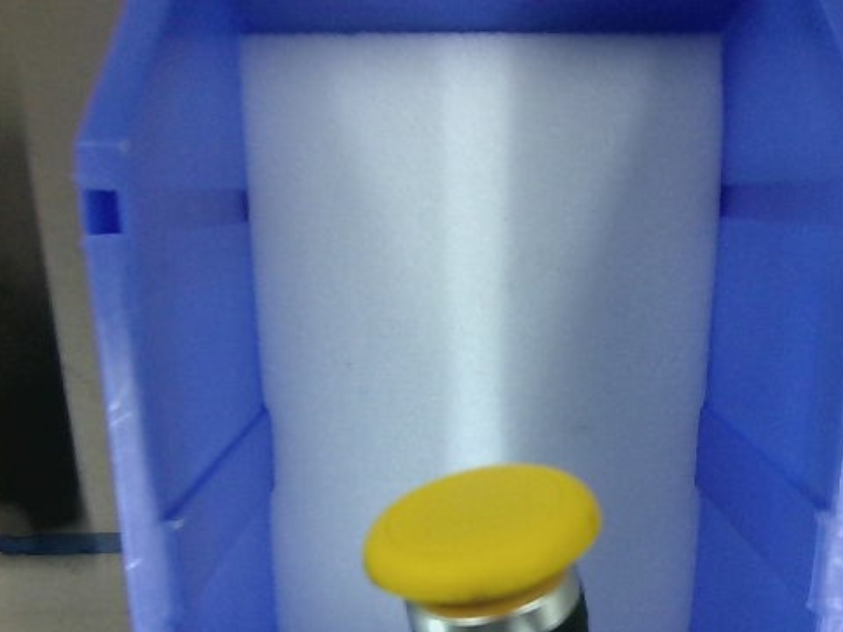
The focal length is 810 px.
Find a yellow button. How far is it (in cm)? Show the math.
Position in the image: (484, 533)
Endpoints: (365, 555), (599, 516)
Apparent size = sqrt((599 - 365)**2 + (555 - 516)**2) = 237 px
True size ~ 4.4 cm
Depth = focal length * true size / apparent size = 810 * 4.4 / 237 = 15.0 cm
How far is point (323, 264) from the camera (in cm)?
30.5
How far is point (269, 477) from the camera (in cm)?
31.7
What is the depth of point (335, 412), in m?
0.319
